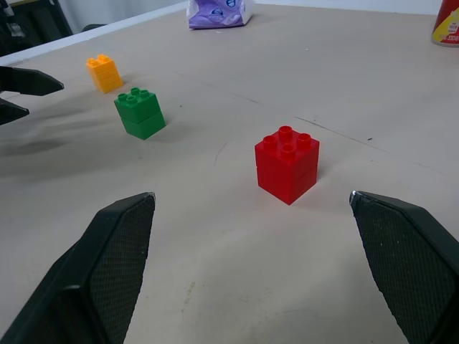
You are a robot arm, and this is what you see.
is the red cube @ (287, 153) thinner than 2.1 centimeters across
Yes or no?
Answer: no
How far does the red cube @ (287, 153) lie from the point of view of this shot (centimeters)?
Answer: about 16.8 centimeters
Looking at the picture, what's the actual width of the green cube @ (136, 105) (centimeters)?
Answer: about 4.0 centimeters
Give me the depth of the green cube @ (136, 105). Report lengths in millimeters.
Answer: about 264 millimeters
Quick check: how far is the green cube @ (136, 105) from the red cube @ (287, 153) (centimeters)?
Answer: about 16.1 centimeters
